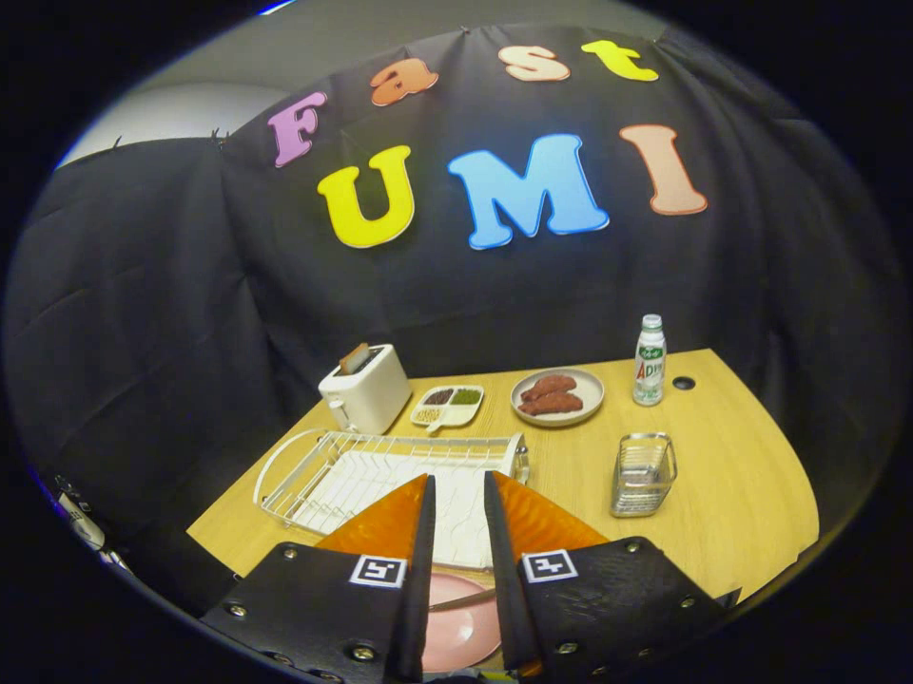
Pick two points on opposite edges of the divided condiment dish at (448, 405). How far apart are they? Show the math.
Physical span ≈ 17.1 cm
Opposite edges: (410, 413), (481, 402)
Apparent span = √((481 − 410)² + (413 − 402)²) = 72 px
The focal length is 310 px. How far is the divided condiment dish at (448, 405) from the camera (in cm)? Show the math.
Depth = focal length × physical span ÷ apparent span = 310 × 17.1 ÷ 72 = 73.6 cm
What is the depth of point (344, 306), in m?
0.877
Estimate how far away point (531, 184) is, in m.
0.627
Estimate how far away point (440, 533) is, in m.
0.372
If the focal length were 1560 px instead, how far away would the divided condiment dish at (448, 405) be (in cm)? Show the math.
Depth = focal length × physical span ÷ apparent span = 1560 × 17.1 ÷ 72 = 370.5 cm
